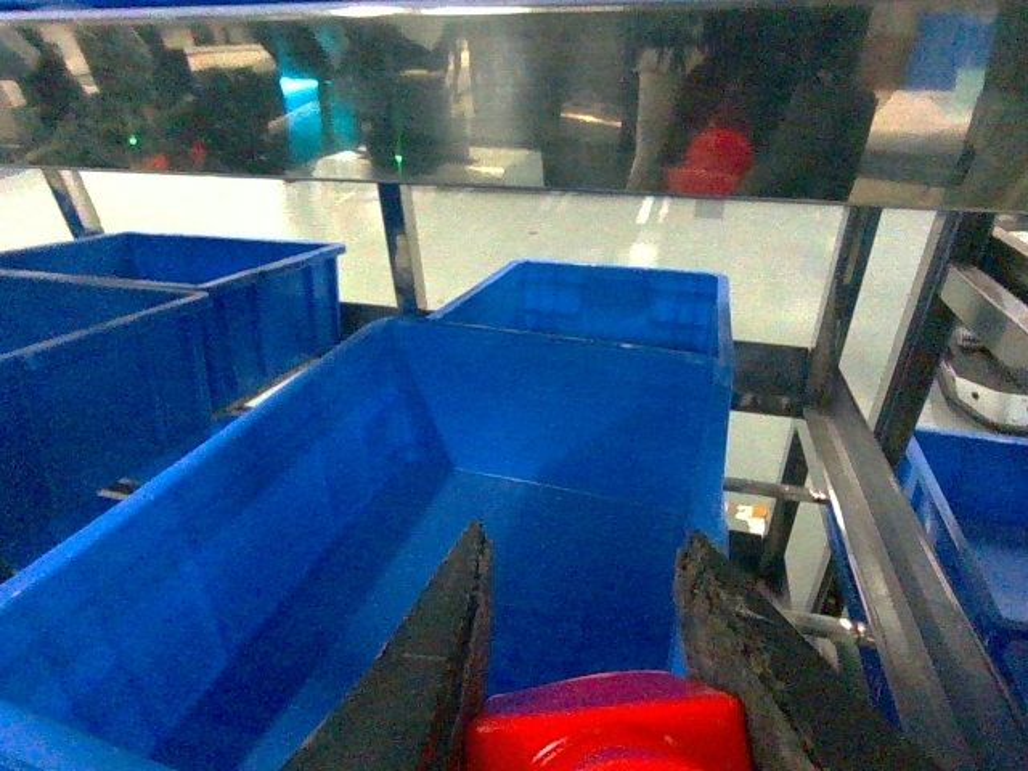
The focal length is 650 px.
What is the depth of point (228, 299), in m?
0.855
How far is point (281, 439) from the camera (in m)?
0.483
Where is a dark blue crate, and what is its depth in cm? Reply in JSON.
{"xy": [241, 530], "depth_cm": 45.2}
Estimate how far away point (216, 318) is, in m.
0.832
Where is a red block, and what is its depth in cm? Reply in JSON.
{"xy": [609, 728], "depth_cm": 7.0}
